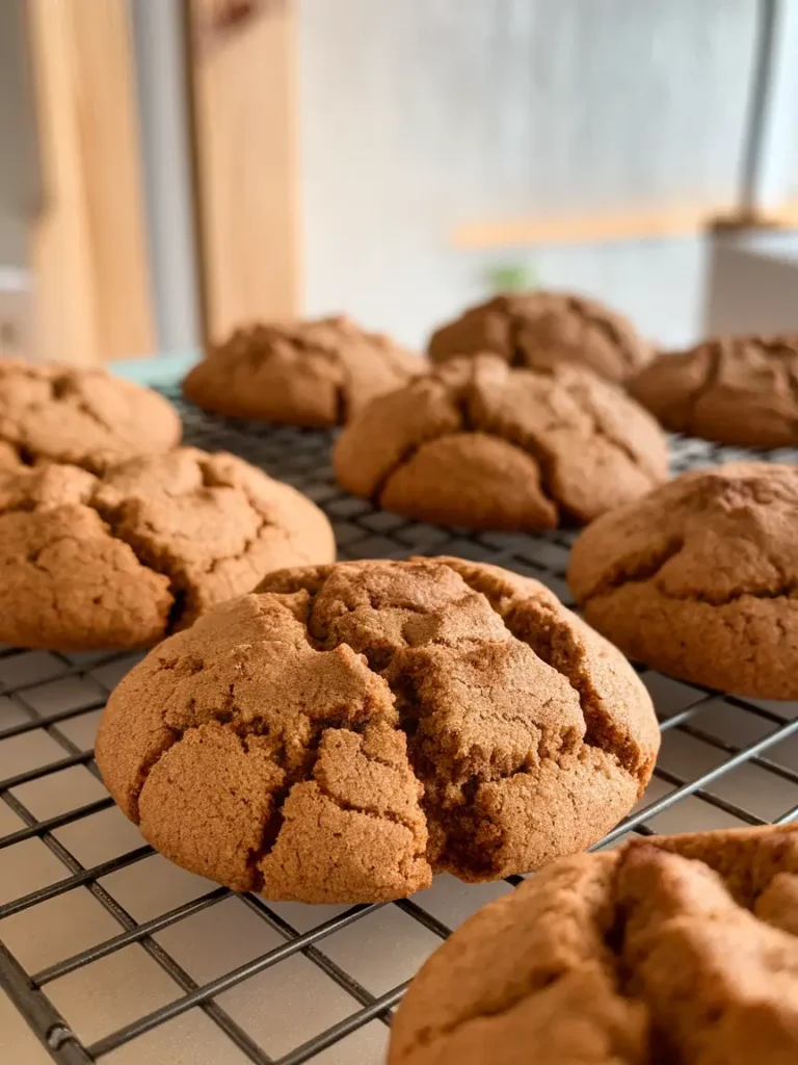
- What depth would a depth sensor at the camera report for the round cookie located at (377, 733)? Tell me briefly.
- 0.211 metres or so.
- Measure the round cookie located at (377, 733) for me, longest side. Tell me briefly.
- I make the round cookie located at (377, 733) about 0.073 metres.
